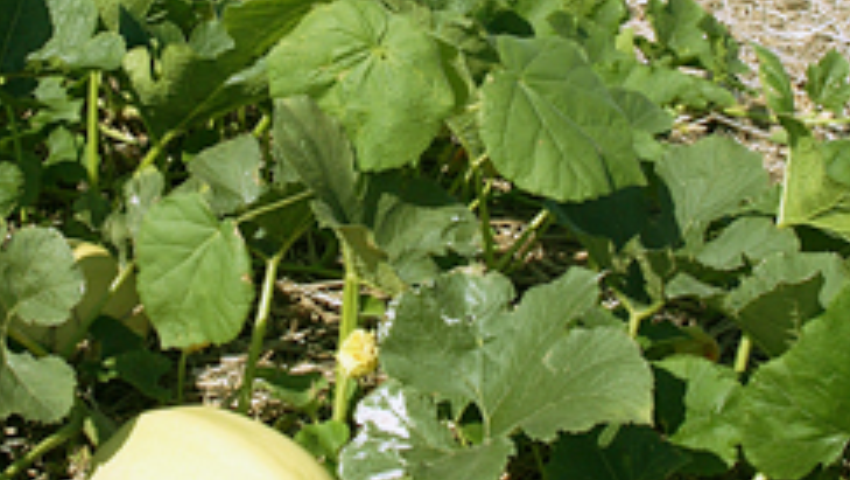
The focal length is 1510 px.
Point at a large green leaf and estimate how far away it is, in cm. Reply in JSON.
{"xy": [491, 380], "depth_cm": 134.7}
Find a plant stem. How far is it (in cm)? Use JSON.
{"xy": [344, 334], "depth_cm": 153.3}
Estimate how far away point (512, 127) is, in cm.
133.7
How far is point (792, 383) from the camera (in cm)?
129.7
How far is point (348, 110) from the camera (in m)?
1.380
